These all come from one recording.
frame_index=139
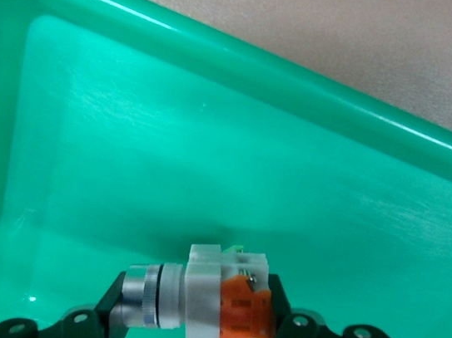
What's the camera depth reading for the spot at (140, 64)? 15.1 cm
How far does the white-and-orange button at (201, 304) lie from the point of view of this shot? 12.2 cm
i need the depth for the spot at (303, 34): 14.4 cm
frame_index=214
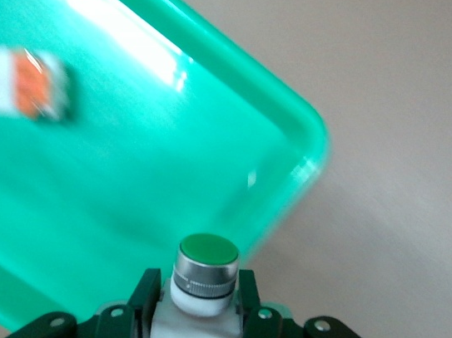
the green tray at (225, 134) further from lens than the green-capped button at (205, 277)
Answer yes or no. yes
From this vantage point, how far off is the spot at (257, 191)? 22.5 cm
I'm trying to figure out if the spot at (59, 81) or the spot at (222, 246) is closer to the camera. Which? the spot at (222, 246)
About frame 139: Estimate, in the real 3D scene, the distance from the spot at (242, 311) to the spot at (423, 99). 12.5 cm
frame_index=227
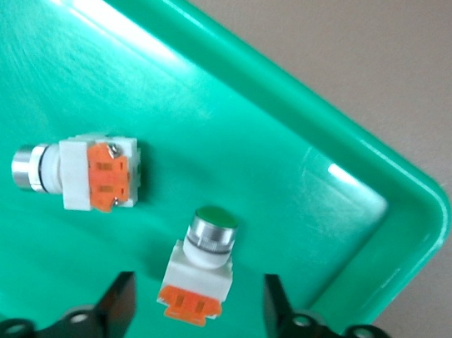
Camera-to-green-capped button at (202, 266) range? 17.7 cm
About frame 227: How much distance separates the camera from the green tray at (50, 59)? 17.9 cm
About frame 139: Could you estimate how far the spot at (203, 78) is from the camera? 15.1 cm
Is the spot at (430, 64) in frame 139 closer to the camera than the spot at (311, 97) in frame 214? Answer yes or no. yes
